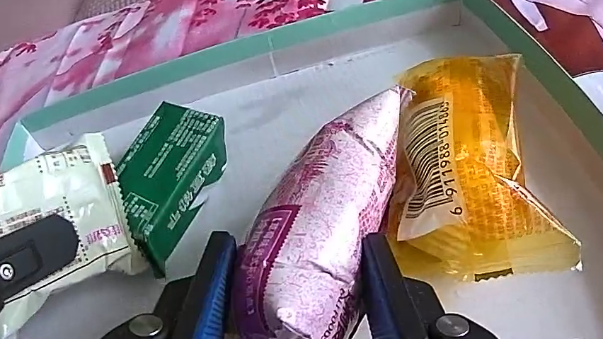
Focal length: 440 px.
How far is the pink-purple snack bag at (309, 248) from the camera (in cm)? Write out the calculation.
Actual span: about 3.0 cm
Opposite edges: (246, 233), (360, 261)
Span in pixels = sqrt((360 - 246)^2 + (261 - 233)^2) = 117 px
Distance from the camera = focal length * actual span / span in pixels = 440 * 3.0 / 117 = 11.3 cm
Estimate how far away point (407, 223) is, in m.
0.124
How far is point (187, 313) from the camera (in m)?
0.083
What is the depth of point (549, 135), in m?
0.179
